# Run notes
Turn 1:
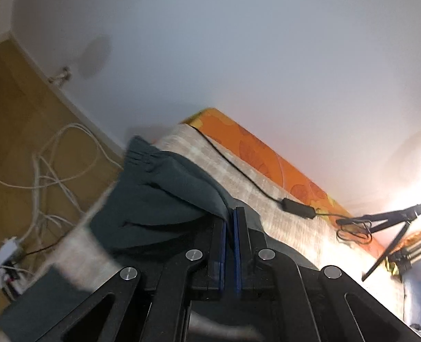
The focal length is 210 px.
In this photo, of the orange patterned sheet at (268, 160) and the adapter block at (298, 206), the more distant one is the orange patterned sheet.
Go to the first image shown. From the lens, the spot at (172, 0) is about 288 mm away.
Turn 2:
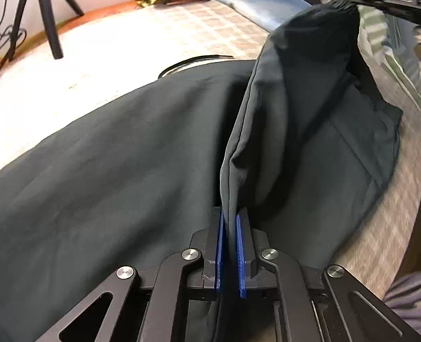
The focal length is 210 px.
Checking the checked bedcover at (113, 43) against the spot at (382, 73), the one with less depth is the checked bedcover at (113, 43).
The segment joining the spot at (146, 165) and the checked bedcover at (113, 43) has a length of 220 mm.
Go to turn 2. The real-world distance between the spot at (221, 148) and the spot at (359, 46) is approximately 662 mm.
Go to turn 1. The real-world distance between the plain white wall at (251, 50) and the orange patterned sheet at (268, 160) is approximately 198 mm.
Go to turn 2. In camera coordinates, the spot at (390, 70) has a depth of 408 mm.
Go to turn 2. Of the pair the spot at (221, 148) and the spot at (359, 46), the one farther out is the spot at (359, 46).
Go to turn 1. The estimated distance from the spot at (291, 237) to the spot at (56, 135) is 671 mm.
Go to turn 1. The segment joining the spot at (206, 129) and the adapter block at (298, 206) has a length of 197 mm.
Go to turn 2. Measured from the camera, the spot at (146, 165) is 141 mm away.
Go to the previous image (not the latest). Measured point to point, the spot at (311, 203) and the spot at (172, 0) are 462 mm apart.
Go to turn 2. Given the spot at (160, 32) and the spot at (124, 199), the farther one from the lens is the spot at (160, 32).
